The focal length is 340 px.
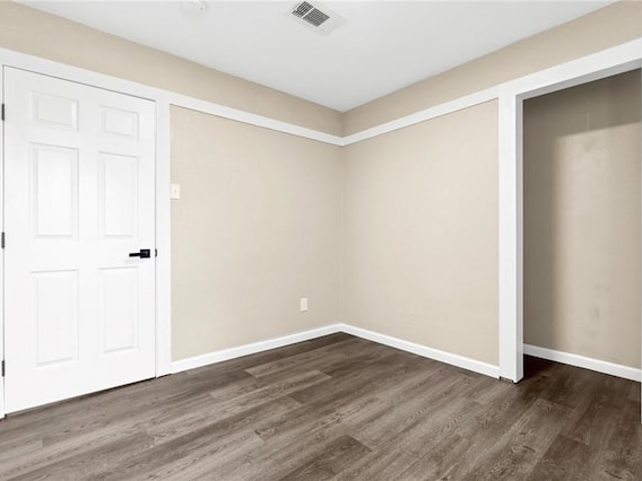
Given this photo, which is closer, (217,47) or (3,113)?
(3,113)

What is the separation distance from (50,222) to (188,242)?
965 mm

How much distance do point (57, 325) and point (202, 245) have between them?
119 cm

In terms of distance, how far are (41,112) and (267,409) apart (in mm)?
2545

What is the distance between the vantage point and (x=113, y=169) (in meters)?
2.58

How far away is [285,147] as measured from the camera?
3686 mm

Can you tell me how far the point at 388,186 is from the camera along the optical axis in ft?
12.2

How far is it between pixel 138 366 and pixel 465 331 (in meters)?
2.77

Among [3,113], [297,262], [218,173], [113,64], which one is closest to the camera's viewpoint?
[3,113]

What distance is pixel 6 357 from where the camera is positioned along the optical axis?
7.08 ft

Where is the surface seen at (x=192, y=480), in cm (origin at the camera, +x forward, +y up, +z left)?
(161, -114, 61)

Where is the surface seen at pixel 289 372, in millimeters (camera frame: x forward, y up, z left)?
(2942, -1138, 271)

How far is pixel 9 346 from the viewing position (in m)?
2.17

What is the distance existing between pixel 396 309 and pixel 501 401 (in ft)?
4.46

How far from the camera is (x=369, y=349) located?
3550mm

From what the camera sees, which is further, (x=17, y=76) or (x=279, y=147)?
(x=279, y=147)

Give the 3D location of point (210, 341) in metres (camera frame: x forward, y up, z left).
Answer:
(3.09, -0.92, 1.01)

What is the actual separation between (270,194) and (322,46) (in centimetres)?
145

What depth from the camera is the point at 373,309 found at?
3.87 m

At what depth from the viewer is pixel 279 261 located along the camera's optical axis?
365 cm

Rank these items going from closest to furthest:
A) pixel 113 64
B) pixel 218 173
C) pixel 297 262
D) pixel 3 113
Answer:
pixel 3 113
pixel 113 64
pixel 218 173
pixel 297 262

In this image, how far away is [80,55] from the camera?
245 cm

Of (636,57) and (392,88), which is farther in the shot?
(392,88)
